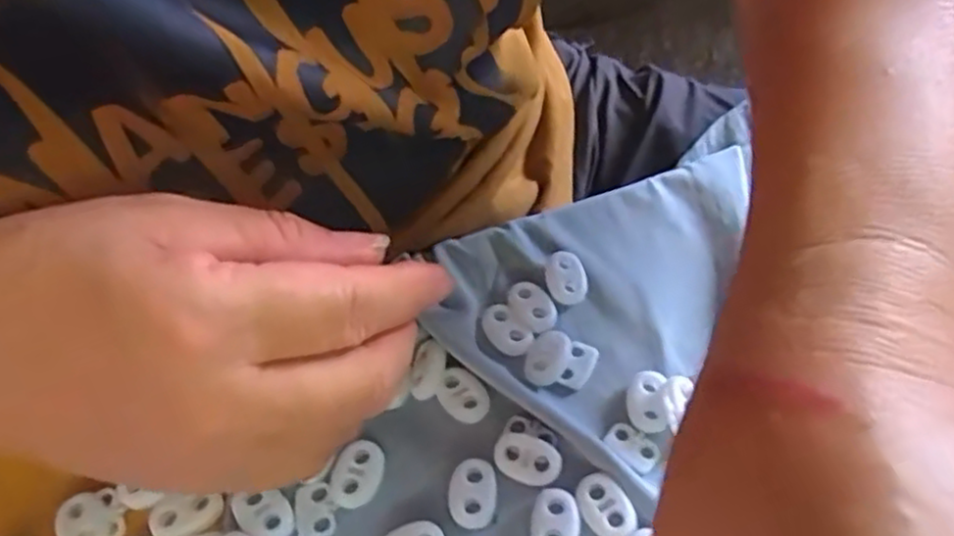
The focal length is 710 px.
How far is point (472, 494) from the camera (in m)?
0.23
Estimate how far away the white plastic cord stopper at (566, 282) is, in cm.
27.4
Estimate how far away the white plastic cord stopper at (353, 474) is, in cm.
23.3
